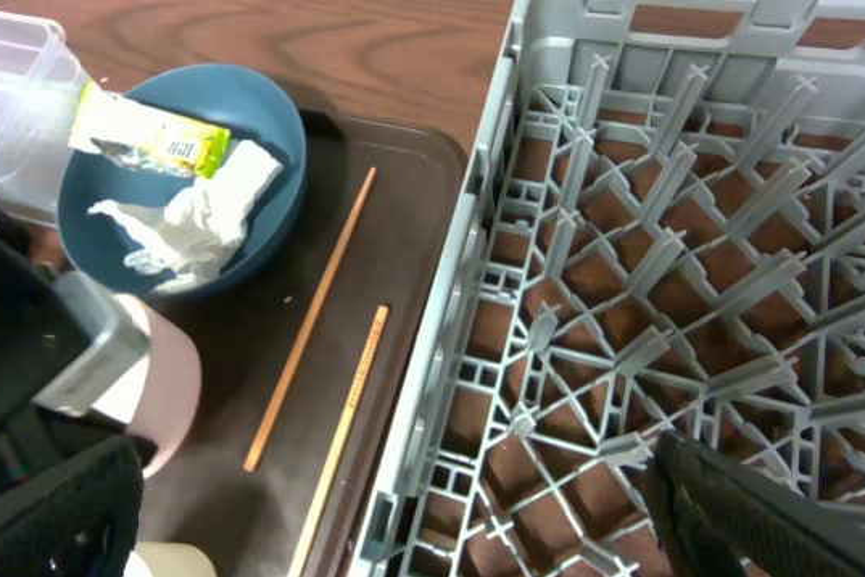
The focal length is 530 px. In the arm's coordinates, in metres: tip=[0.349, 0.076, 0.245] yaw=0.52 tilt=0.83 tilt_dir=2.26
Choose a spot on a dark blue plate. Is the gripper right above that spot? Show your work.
Dark blue plate: at (226, 95)
Where the gripper would land: (459, 495)
Offset right in the picture ~ -0.172 m
Offset up in the picture ~ 0.304 m
Picture right, in the arm's axes = (cos(yaw), sin(yaw)) = (cos(0.52), sin(0.52)) = (0.868, 0.497)
Picture up, in the arm's axes = (-sin(yaw), cos(yaw)) = (-0.497, 0.868)
Move = offset right * picture right + offset up * picture up = -0.172 * (0.868, 0.497) + 0.304 * (-0.497, 0.868) = (-0.300, 0.178) m
New position = tip + move = (0.349, 0.076) + (-0.300, 0.178) = (0.049, 0.254) m
Length of the move = sqrt((-0.300)**2 + 0.178**2) = 0.349 m
Lined up (within 0.02 m)? 0.349 >= 0.02, so no
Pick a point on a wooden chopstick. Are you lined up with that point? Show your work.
Wooden chopstick: at (263, 435)
Where the gripper would land: (459, 495)
Offset right in the picture ~ -0.130 m
Offset up in the picture ~ 0.037 m
Picture right, in the arm's axes = (cos(yaw), sin(yaw)) = (cos(0.52), sin(0.52)) = (0.868, 0.497)
Picture up, in the arm's axes = (-sin(yaw), cos(yaw)) = (-0.497, 0.868)
Move = offset right * picture right + offset up * picture up = -0.130 * (0.868, 0.497) + 0.037 * (-0.497, 0.868) = (-0.131, -0.032) m
New position = tip + move = (0.349, 0.076) + (-0.131, -0.032) = (0.218, 0.044) m
Length of the move = sqrt((-0.131)**2 + (-0.032)**2) = 0.135 m
Lined up (within 0.02 m)? 0.135 >= 0.02, so no
